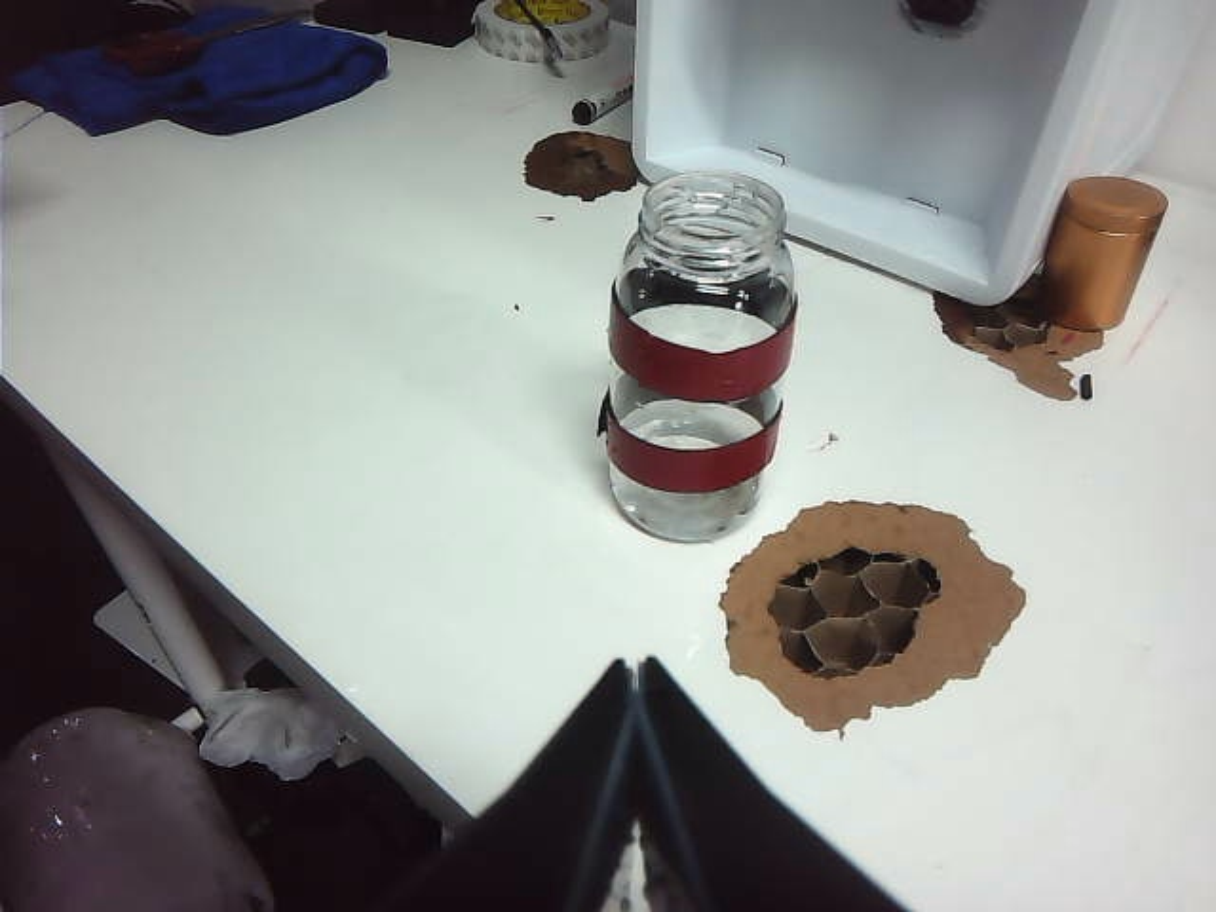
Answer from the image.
1. To touch the bottle at pixel [703, 293], would the camera have to travel farther than the copper cylinder at pixel [1108, 219] is from it?
No.
2. Sliding the blue cloth at pixel [259, 76] straight sideways out of the frame, which way is the shorter trip, left or right?
Left.
3. In the camera's view, should the gripper head right or left to get from the copper cylinder at pixel [1108, 219] to the bottle at pixel [703, 293]?
Left.
4. Would shifting the bottle at pixel [703, 293] a little to the left in the picture bring it closer to the copper cylinder at pixel [1108, 219] there?
No.
5. Using a camera frame where z increases straight out from the lens, is the z value of the bottle at pixel [703, 293] larger than that of the copper cylinder at pixel [1108, 219]?
No.
